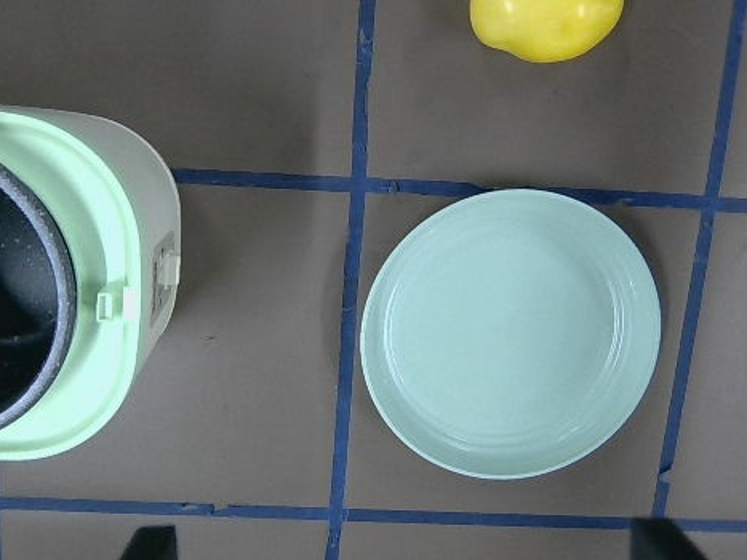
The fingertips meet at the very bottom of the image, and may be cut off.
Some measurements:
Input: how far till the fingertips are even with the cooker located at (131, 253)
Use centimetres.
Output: 17 centimetres forward.
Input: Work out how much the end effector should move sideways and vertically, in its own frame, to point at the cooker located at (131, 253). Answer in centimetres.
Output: Move 11 centimetres to the left and 5 centimetres up.
